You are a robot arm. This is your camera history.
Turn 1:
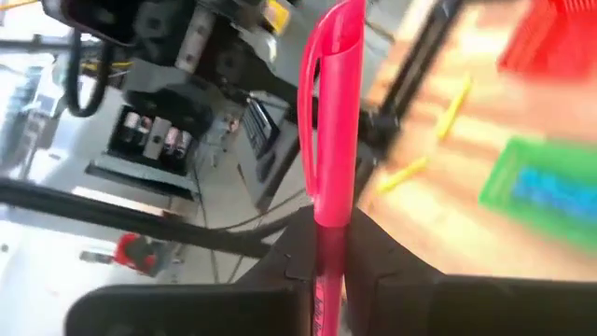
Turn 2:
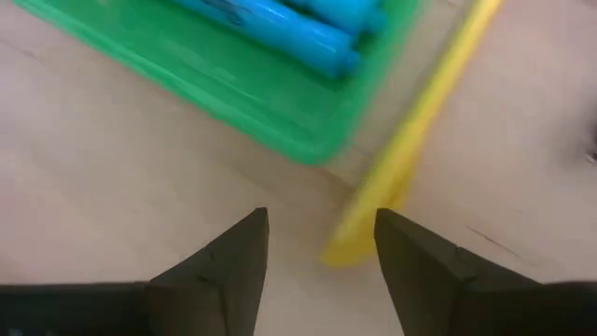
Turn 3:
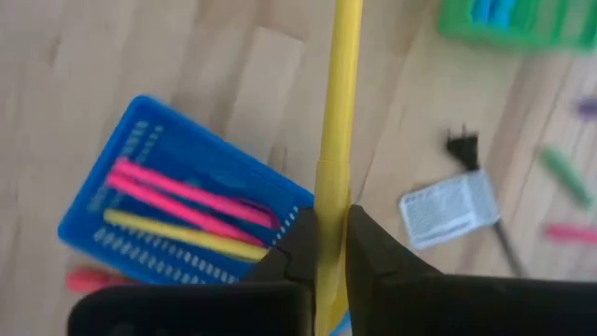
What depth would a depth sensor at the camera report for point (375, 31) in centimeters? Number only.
27

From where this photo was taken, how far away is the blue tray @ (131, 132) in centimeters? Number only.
21

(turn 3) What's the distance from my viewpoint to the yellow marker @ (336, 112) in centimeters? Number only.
10

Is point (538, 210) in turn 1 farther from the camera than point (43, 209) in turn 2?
yes

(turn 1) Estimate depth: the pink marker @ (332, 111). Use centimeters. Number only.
8

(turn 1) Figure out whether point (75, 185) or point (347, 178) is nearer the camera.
point (347, 178)

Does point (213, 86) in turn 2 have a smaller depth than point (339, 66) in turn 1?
no

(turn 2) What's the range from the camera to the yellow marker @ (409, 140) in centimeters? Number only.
12

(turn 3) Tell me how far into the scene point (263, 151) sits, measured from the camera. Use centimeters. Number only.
26

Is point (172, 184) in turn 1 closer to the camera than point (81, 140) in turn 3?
no

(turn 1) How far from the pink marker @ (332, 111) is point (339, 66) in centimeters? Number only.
1

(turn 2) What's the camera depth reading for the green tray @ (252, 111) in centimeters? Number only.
13

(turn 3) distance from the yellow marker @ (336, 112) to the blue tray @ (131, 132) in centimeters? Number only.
17

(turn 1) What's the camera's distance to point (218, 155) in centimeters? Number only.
536

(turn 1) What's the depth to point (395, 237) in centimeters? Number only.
64

